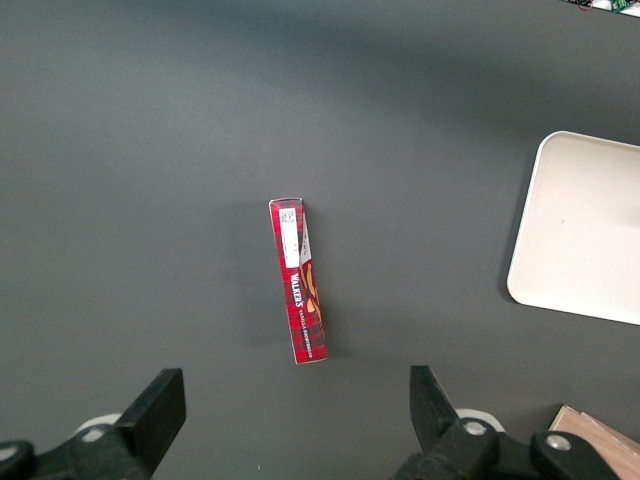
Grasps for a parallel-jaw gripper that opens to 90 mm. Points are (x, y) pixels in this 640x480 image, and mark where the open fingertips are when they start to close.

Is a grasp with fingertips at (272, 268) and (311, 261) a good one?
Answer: Yes

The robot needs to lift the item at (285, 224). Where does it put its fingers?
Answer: [[277, 282], [312, 277]]

